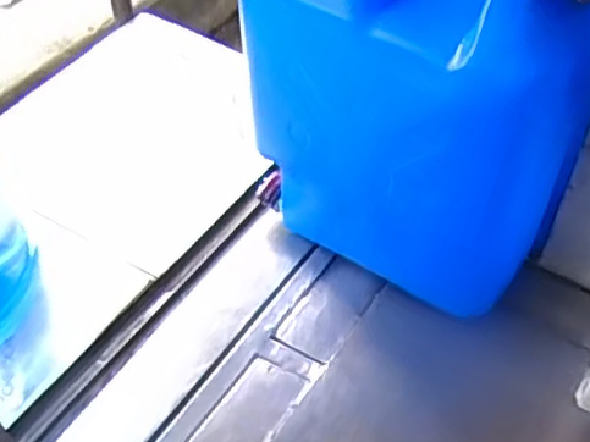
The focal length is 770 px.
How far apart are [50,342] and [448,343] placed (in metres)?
0.438

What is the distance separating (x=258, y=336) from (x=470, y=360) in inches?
9.64

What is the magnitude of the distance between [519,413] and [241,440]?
30.8 cm

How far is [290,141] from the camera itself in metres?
0.810

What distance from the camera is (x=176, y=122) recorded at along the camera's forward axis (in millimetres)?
1289

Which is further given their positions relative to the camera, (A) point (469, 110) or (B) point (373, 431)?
(B) point (373, 431)

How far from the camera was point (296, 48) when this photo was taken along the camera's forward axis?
729mm

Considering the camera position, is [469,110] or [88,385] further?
[88,385]

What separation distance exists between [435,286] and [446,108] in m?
0.251

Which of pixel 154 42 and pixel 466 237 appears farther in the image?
pixel 154 42

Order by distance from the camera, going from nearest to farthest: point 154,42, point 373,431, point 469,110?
point 469,110 < point 373,431 < point 154,42

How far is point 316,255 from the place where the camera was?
93.1 centimetres

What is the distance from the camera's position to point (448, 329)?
87.6 cm

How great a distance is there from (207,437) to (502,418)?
12.63 inches

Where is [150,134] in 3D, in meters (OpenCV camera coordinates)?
(-0.229, -0.137, 1.295)

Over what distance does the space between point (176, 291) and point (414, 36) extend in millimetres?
440

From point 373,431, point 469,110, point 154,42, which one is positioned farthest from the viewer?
point 154,42

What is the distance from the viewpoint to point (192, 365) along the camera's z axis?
0.850 meters

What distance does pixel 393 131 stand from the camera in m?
0.737

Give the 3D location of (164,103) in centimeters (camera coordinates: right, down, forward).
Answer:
(-20.6, -18.8, 128.9)

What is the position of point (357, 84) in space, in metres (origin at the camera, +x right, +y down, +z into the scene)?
(0.059, -0.124, 0.713)

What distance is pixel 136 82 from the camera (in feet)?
4.254

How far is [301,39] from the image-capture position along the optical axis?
2.355 ft
